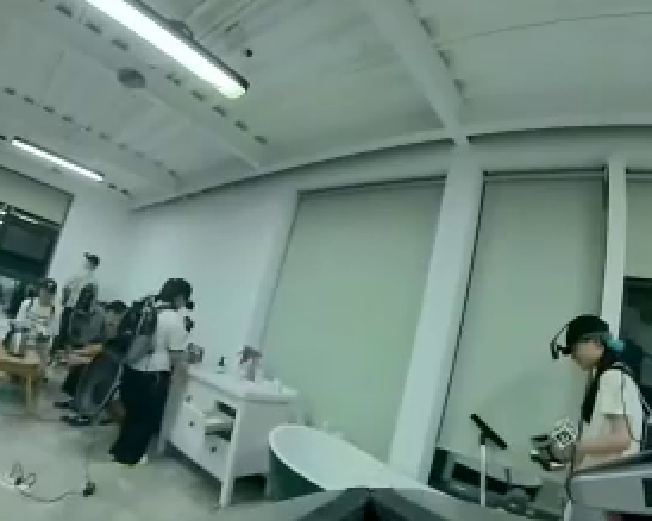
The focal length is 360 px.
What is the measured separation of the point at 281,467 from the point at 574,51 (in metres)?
2.571

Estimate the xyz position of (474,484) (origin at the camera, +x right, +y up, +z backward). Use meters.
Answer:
(0.846, -1.276, -1.707)

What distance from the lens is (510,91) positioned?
6.567 ft

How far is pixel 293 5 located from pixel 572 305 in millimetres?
2306

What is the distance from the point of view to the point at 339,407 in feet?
7.982

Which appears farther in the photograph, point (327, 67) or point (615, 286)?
point (327, 67)

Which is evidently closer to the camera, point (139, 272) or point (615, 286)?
point (615, 286)

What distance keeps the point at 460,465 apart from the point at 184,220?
13.909 ft

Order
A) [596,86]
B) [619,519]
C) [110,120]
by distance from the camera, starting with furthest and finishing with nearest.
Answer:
[110,120] > [596,86] > [619,519]

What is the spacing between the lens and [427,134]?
2389 mm

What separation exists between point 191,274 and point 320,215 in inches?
69.19

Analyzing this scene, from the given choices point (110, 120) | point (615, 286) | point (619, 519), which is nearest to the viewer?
point (619, 519)

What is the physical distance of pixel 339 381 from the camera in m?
2.514

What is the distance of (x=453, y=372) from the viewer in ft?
6.743

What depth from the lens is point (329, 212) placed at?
3203 mm

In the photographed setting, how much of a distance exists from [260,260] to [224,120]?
129.4 cm

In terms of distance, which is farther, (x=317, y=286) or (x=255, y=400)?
(x=317, y=286)

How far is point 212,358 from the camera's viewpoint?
327.1 cm

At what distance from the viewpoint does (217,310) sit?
3.478 metres

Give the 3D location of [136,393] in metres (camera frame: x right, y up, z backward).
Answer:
(-1.345, -0.895, -2.284)

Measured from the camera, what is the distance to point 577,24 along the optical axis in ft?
4.612

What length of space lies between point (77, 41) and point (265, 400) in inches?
113.17

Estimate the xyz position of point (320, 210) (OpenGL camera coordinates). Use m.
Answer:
(-0.056, 0.457, -3.300)
